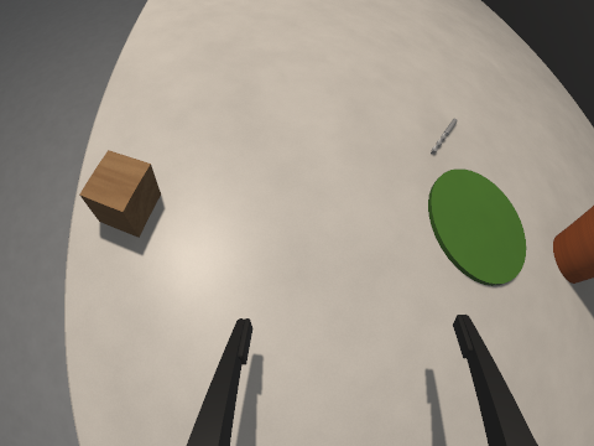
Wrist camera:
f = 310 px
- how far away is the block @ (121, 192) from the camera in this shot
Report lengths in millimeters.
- 118 mm
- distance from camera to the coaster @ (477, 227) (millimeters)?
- 173 mm
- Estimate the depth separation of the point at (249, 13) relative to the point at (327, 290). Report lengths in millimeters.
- 107 mm
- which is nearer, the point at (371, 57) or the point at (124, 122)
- The point at (124, 122)
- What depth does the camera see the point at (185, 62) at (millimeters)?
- 200 mm
